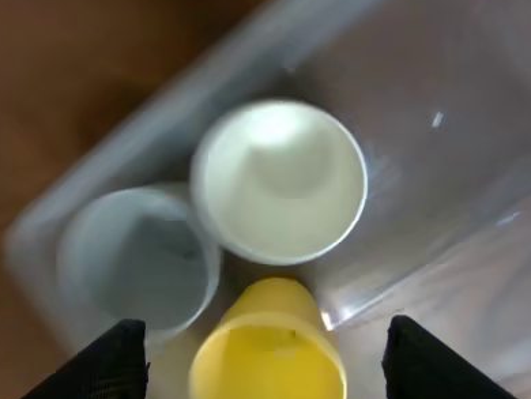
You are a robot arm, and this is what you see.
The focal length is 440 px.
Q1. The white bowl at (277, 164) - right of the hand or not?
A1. Yes

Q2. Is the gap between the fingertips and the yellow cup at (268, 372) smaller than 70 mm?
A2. No

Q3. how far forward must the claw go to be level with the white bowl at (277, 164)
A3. About 114 mm

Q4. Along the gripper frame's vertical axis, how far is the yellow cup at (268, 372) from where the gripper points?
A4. Down by 130 mm

